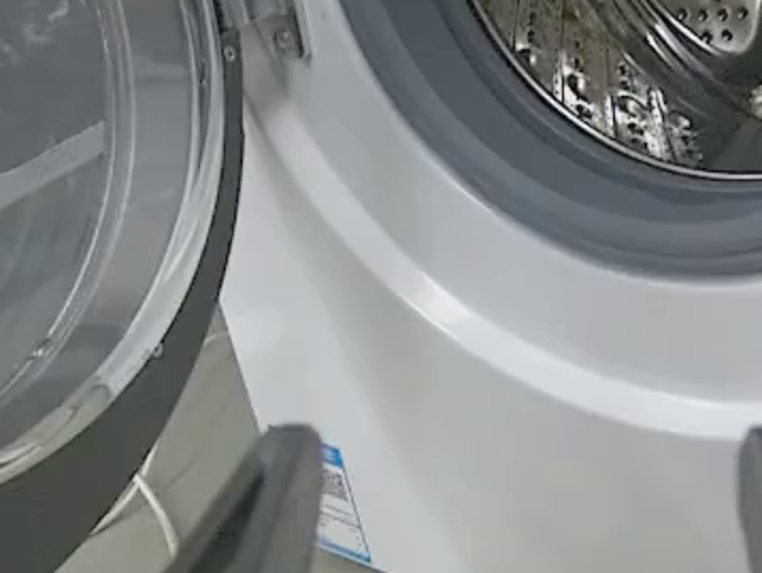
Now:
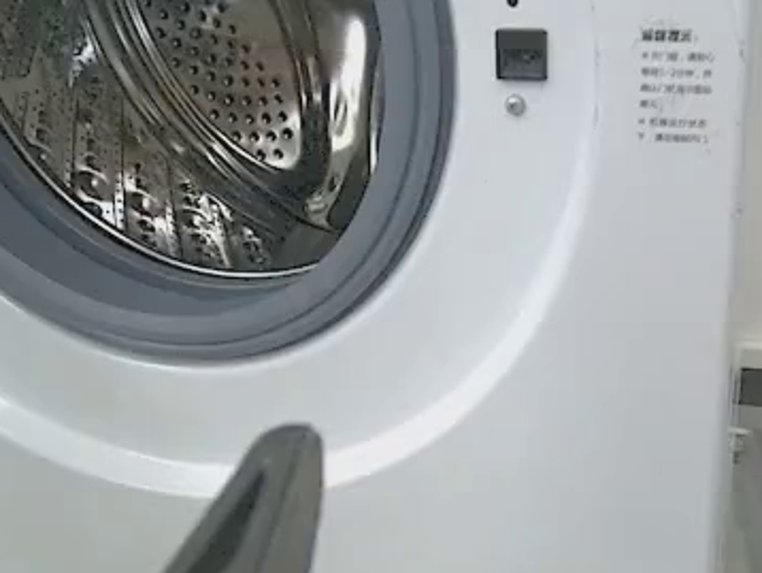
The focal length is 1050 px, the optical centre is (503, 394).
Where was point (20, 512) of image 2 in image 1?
[450, 415]
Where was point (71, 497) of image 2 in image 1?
[506, 407]
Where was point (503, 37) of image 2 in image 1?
out of view
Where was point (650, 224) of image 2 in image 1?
out of view
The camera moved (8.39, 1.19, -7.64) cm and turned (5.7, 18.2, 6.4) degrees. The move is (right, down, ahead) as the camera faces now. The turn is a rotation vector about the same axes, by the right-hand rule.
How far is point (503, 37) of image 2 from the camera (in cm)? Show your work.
Same point in image 1: out of view, so can't triangulate
Estimated depth ~ 44.6 cm
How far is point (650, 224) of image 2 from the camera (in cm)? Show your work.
Same point in image 1: out of view, so can't triangulate
Estimated depth ~ 45.1 cm
